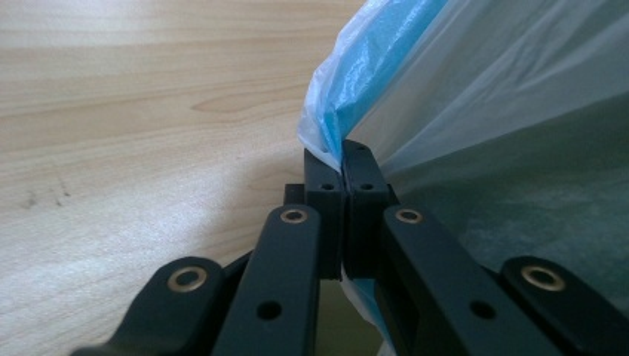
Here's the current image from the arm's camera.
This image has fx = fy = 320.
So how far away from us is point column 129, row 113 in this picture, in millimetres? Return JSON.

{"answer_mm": 162}

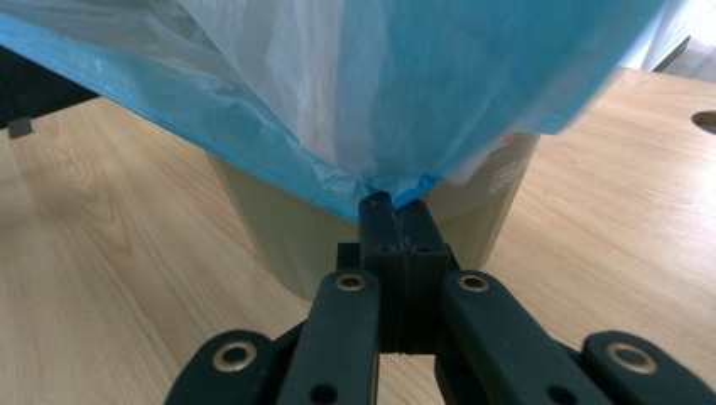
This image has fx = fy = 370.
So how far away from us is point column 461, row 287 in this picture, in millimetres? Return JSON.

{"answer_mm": 70}

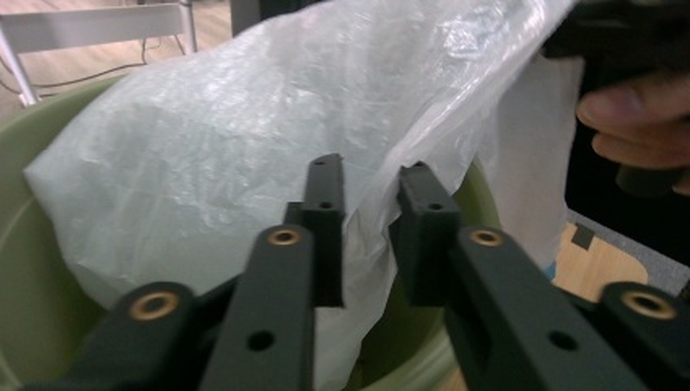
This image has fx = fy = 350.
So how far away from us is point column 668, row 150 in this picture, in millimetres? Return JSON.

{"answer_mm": 157}

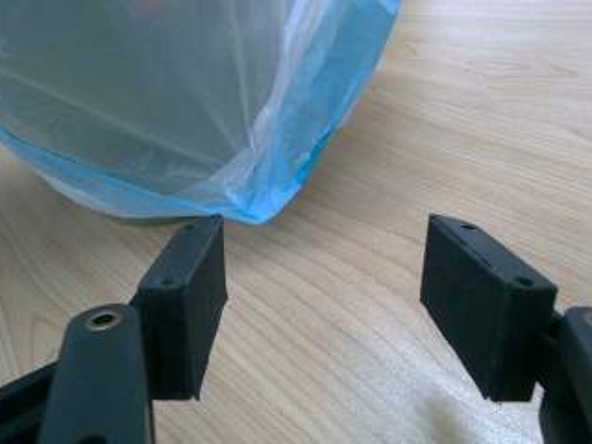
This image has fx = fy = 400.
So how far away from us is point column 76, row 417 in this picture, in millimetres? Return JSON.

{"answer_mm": 50}

